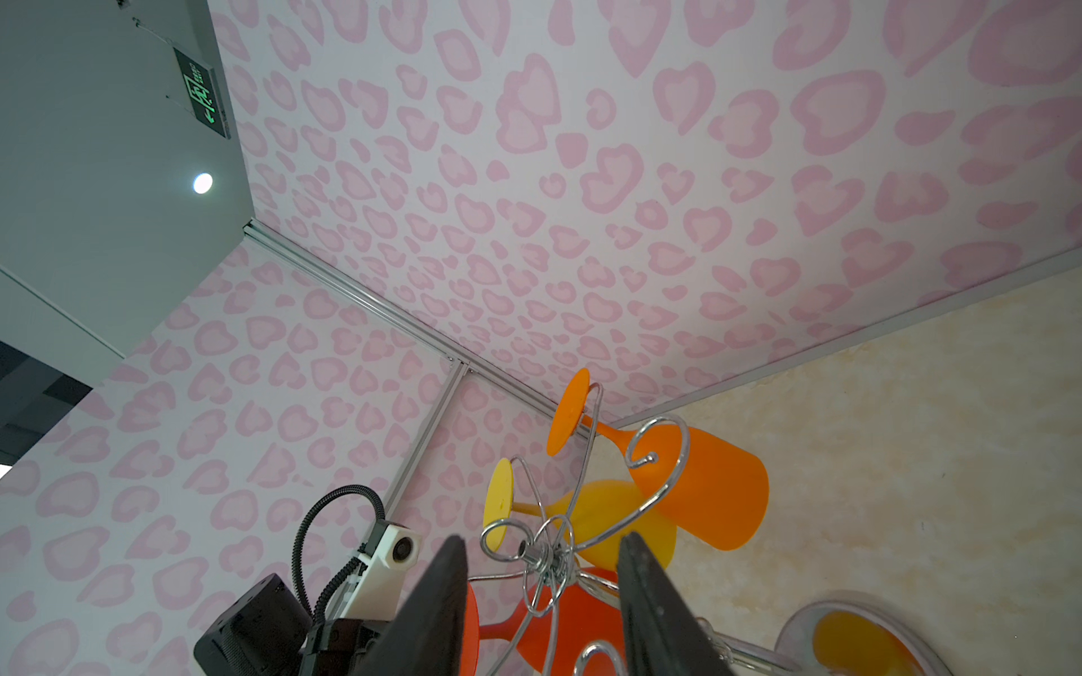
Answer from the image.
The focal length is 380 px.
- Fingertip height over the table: 401 mm
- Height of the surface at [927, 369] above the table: 0 mm
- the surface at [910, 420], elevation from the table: 0 mm
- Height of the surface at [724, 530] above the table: 194 mm
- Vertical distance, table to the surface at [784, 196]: 203 mm
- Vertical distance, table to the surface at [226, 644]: 480 mm
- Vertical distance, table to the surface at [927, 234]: 71 mm
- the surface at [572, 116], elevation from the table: 445 mm
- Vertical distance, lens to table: 445 mm
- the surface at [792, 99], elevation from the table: 278 mm
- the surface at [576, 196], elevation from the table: 387 mm
